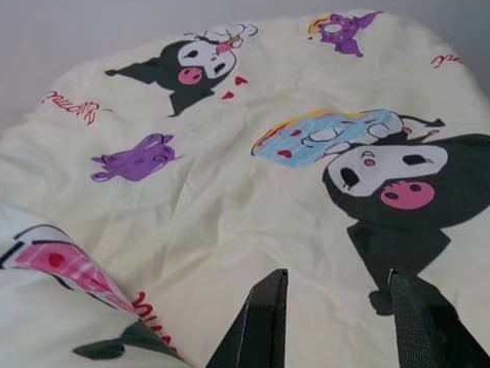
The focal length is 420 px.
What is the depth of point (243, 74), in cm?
63.0
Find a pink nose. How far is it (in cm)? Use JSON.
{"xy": [406, 185], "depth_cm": 32.5}
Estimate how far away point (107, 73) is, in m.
0.69
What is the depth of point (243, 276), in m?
0.27
